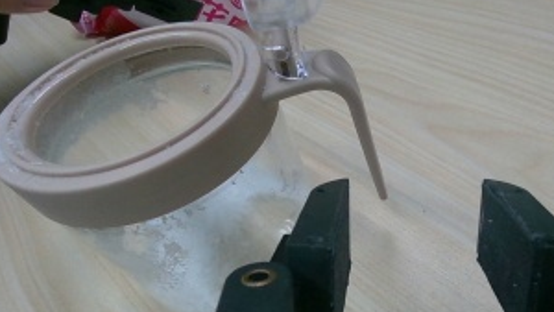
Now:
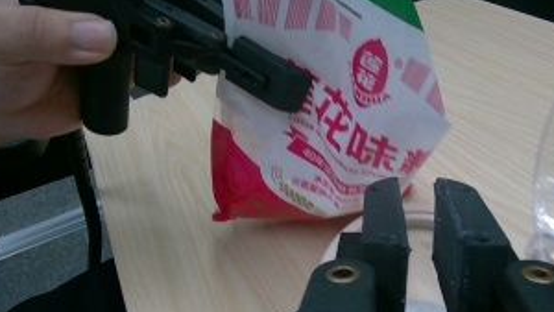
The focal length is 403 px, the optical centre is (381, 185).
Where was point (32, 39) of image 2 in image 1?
out of view
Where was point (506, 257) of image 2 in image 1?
on the gripper
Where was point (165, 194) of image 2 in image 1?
out of view
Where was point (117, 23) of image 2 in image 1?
out of view
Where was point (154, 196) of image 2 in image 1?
out of view
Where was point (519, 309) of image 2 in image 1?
on the gripper
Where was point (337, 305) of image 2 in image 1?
on the gripper
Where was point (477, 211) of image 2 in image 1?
on the gripper
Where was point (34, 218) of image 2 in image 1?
out of view
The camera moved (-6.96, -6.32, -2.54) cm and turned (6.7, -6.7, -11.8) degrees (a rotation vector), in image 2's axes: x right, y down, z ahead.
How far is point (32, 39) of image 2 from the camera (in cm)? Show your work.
Same point in image 1: out of view, so can't triangulate
Depth by eye: about 16.3 cm
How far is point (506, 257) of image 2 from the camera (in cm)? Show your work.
Same point in image 1: it moves with the camera, so can't triangulate
Depth by eye: about 7.5 cm
